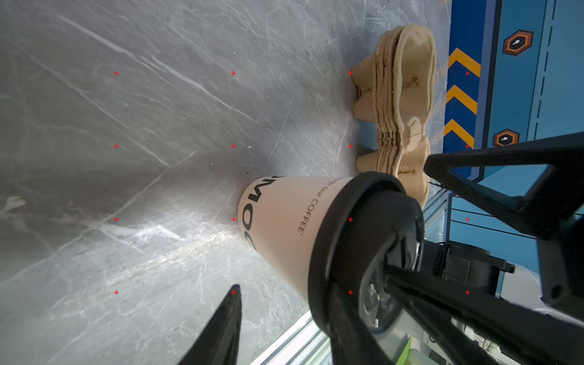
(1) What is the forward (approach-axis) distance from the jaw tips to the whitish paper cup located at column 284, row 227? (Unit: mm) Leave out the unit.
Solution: 31
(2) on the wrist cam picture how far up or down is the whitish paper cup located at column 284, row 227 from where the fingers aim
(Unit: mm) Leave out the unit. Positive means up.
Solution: +12
